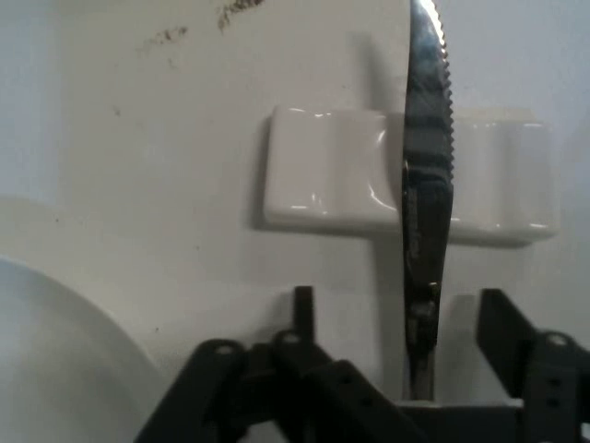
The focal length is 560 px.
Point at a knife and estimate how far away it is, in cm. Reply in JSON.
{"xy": [427, 174], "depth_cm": 19.3}
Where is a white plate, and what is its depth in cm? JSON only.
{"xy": [78, 383], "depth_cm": 19.6}
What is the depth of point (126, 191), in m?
0.211
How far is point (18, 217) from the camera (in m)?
0.209
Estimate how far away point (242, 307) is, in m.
0.209
